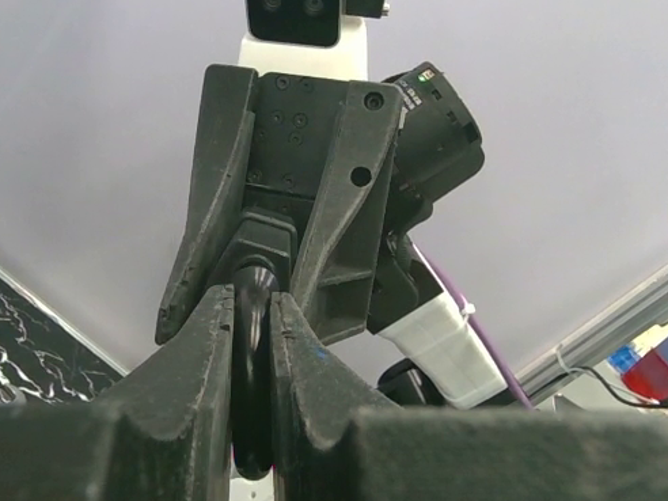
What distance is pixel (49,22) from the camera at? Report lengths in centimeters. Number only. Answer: 70.9
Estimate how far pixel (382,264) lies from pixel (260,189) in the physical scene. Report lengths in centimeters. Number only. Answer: 12.6
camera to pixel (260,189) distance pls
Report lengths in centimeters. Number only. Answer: 24.9
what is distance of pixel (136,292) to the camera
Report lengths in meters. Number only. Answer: 0.842
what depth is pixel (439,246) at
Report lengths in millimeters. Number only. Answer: 806
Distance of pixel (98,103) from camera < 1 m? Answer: Yes
